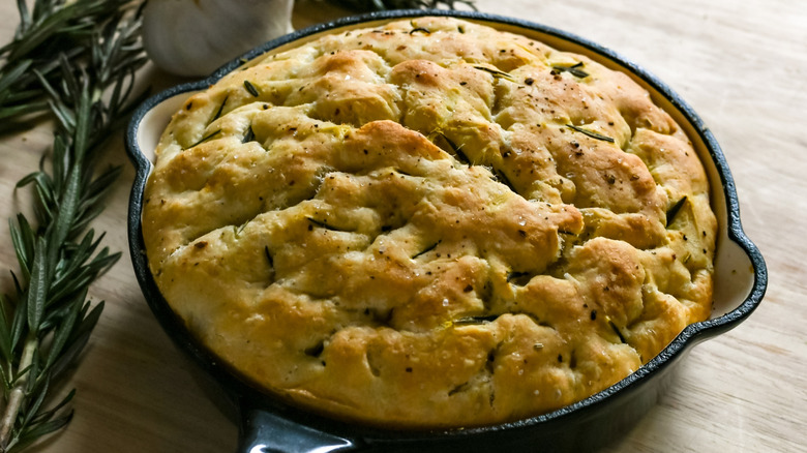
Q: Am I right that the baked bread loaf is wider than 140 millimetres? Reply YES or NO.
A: YES
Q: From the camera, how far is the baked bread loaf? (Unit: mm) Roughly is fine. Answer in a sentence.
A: Seen from the camera, the baked bread loaf lies at a depth of 481 millimetres.
